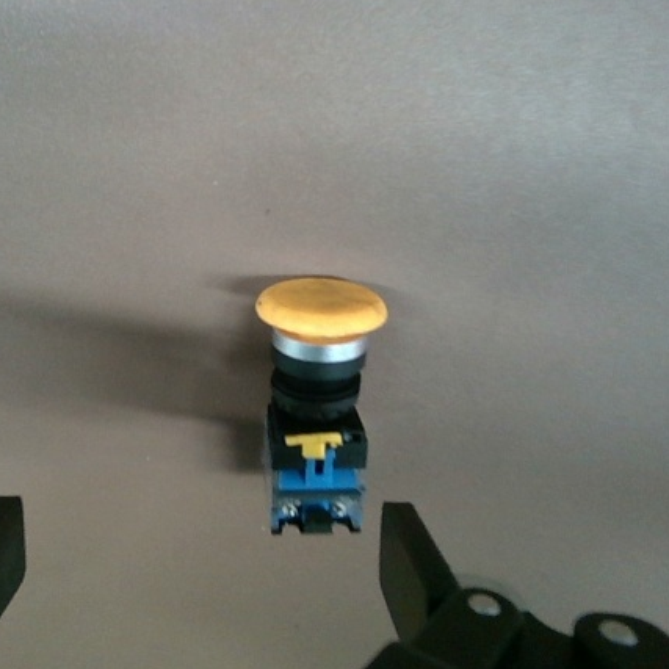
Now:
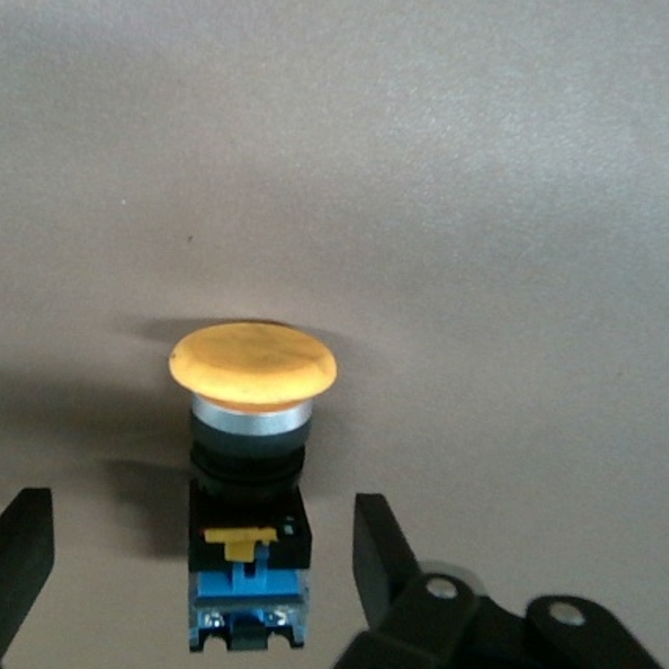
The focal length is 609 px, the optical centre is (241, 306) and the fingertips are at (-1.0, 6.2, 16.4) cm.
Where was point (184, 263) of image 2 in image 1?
[262, 231]
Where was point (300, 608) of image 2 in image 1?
[357, 500]
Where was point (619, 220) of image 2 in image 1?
[619, 189]
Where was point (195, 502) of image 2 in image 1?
[274, 418]
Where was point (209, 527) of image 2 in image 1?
[287, 433]
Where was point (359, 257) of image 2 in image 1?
[403, 224]
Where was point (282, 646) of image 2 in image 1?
[343, 531]
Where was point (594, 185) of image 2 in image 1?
[598, 162]
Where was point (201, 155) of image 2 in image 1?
[273, 143]
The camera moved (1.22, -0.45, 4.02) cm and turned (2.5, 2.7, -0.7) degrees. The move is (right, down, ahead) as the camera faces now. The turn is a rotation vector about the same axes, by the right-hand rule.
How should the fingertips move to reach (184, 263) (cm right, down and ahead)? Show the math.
Same point in image 1: (262, 231)
Lens distortion: small
Corrected for the turn = (262, 231) rotated by (-2.5, -2.7, 0.7) degrees = (234, 258)
Disparity in x = 234 - 184 = 50 px
Pixels from centre = 234 - 241 = -7 px
Depth = (focal length · move right - pixels from centre · move ahead) / disparity = (609 · 1.22 - (-7) · 4.02) / 50 = (742.98 - (-28.14)) / 50 = 771.12 / 50 = 15.4 cm
Right of the camera = (x - centre x) · depth / focal length = (184 - 241) · 15.4 / 609 = -1.4 cm
Down from the camera = (y - centre y) · depth / focal length = (263 - 306) · 15.4 / 609 = -1.1 cm
From the fingertips = (right, down, depth) - fingertips = (-1.4, -1.1, 15.4) - (-1.0, 6.2, 16.4) = (-0.4, -7.3, -1.0) cm
If I closed now, would that point be between the fingertips? no
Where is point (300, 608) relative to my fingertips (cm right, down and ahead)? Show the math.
Same point in image 1: (357, 500)
Lens distortion: small
Corrected for the turn = (357, 500) rotated by (-2.5, -2.7, 0.7) degrees = (326, 529)
Disparity in y = 529 - 608 = -79 px
Pixels from centre = 529 - 306 = 223 px
Depth = (focal length · move down - pixels from centre · move ahead) / disparity = (609 · (-0.45) - 223 · 4.02) / (-79) = (-274.05 - 896.46) / (-79) = -1170.51 / (-79) = 14.8 cm
Right of the camera = (x - centre x) · depth / focal length = (300 - 241) · 14.8 / 609 = 1.4 cm
Down from the camera = (y - centre y) · depth / focal length = (608 - 306) · 14.8 / 609 = 7.3 cm
From the fingertips = (right, down, depth) - fingertips = (1.4, 7.3, 14.8) - (-1.0, 6.2, 16.4) = (2.4, 1.1, -1.6) cm
If I closed now, would that point be between the fingertips? maybe
